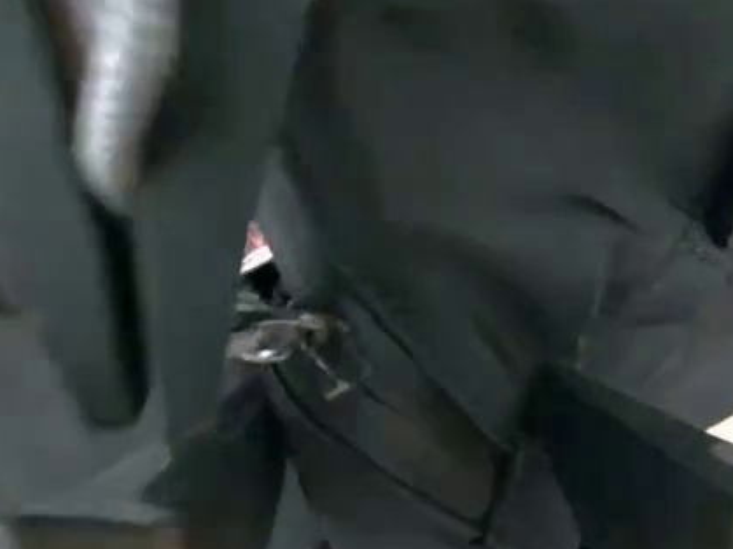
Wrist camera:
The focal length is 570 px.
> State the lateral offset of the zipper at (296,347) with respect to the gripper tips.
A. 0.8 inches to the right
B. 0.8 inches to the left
B
